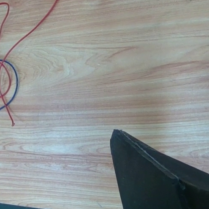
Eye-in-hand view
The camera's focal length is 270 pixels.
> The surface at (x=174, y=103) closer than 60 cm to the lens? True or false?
true
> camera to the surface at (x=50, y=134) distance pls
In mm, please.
324 mm
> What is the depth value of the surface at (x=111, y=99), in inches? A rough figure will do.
12 in
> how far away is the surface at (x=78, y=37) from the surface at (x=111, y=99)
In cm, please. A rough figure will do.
8 cm
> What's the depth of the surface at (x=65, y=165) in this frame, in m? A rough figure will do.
0.32 m
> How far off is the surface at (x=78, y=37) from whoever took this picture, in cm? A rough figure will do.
32 cm
